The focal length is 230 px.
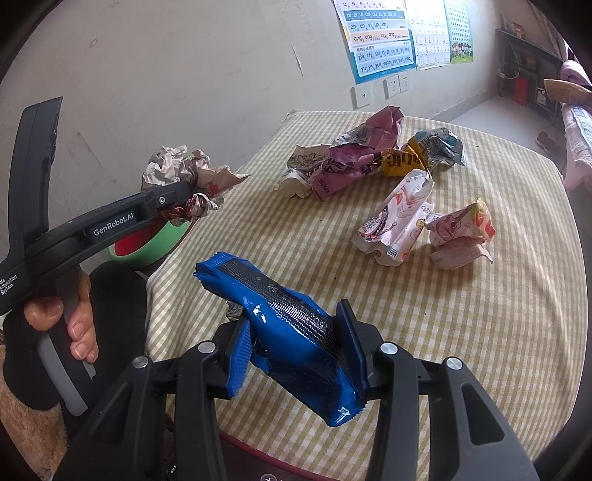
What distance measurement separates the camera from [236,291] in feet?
0.344

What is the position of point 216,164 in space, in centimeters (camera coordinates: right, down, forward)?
(-22.7, -24.3, 58.4)

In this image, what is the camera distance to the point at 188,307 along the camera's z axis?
231 millimetres

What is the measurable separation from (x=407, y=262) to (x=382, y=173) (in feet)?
0.361

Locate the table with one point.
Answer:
(480, 352)

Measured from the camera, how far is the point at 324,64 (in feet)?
1.700

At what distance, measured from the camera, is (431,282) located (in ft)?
0.566

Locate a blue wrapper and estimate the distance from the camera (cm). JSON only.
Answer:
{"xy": [281, 326], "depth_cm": 9.7}

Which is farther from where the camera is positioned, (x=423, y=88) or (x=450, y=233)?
(x=423, y=88)

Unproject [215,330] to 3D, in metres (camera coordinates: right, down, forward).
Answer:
(-0.083, 0.082, 0.211)

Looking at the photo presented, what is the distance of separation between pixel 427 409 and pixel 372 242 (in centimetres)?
14.6

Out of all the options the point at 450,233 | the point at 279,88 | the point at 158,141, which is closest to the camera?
the point at 450,233

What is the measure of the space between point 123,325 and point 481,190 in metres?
0.463

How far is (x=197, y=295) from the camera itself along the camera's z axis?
0.237 m

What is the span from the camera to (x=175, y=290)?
0.255 meters

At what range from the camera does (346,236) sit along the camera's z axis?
0.225 m

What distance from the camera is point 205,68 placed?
1.267 ft

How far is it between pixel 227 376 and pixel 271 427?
129 mm

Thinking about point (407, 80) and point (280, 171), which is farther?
point (407, 80)
